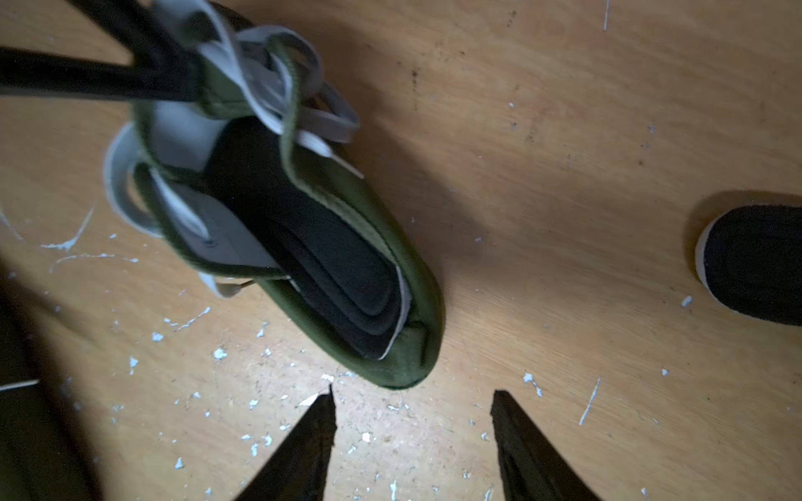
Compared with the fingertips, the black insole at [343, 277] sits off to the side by 0.041 meters to the left.
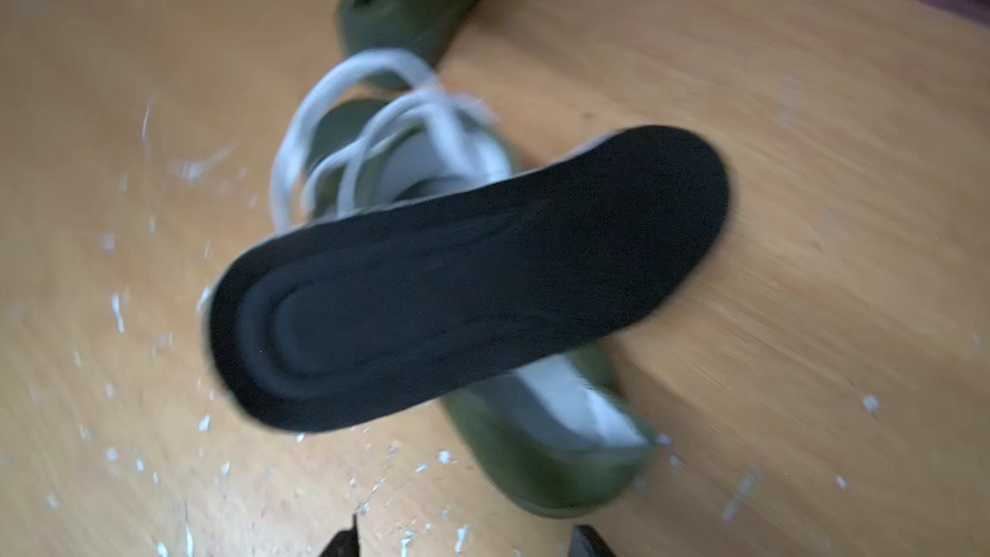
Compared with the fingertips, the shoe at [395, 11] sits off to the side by 0.039 meters to the left.
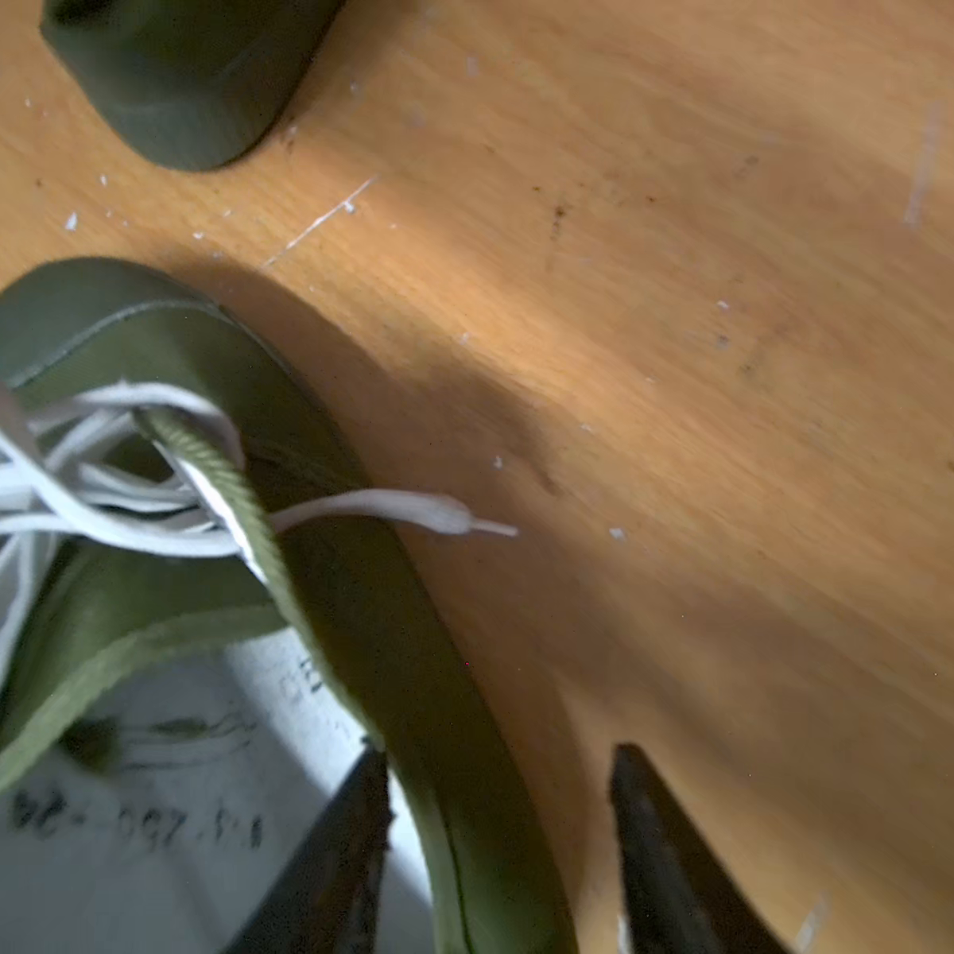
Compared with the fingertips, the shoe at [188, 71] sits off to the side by 0.103 meters to the left.
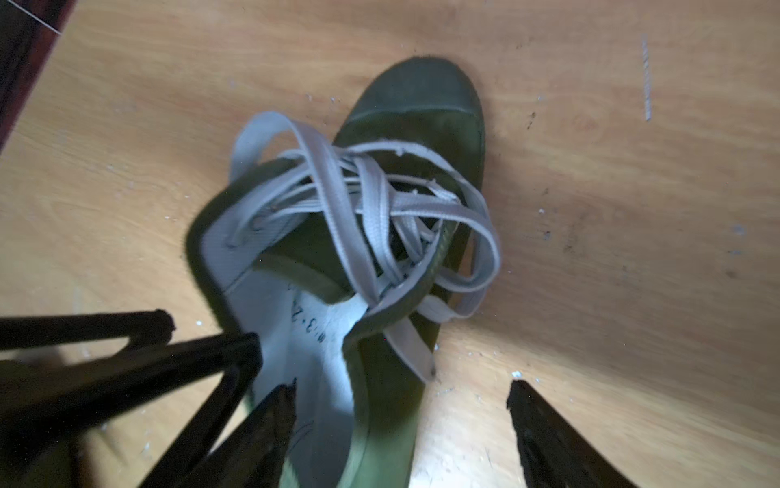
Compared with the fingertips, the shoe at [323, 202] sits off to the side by 0.024 meters to the left.
